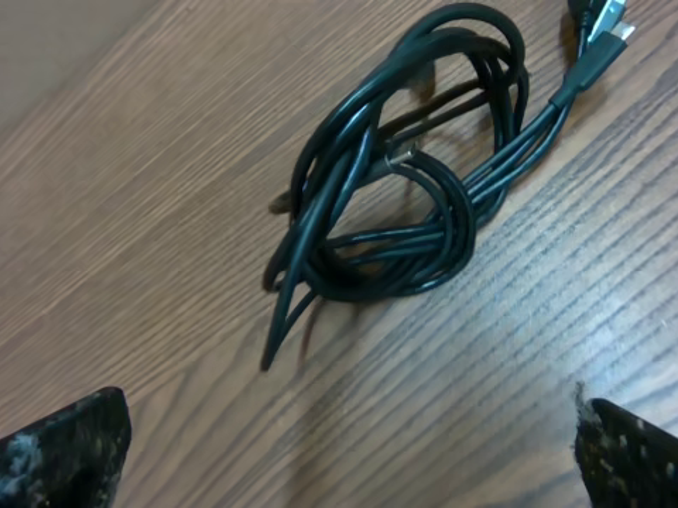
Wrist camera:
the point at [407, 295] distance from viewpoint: 9 in.
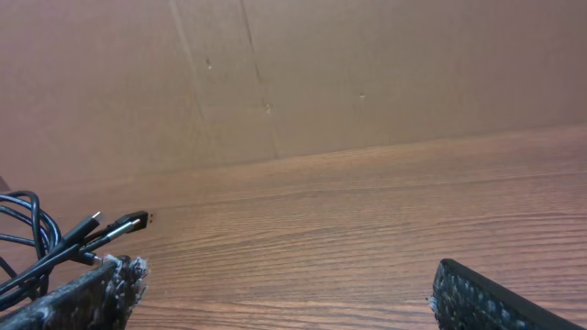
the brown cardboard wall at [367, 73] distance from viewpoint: 22 in.
